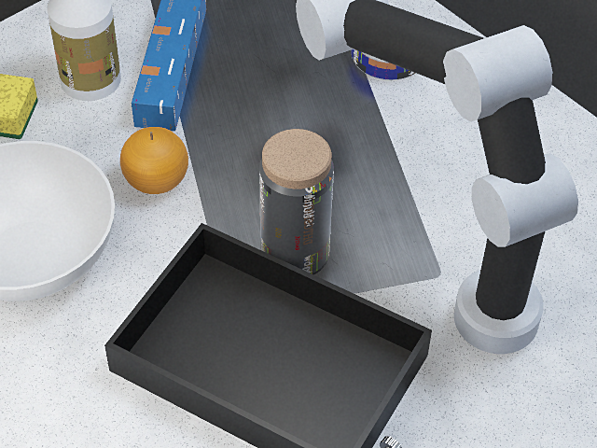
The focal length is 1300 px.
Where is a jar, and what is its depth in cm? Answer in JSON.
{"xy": [297, 199], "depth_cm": 115.9}
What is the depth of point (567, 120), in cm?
139.9
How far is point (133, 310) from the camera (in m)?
1.185
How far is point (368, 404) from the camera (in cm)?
117.3
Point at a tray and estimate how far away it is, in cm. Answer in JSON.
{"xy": [267, 348], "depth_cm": 120.9}
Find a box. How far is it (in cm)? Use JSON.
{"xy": [168, 63], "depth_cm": 139.0}
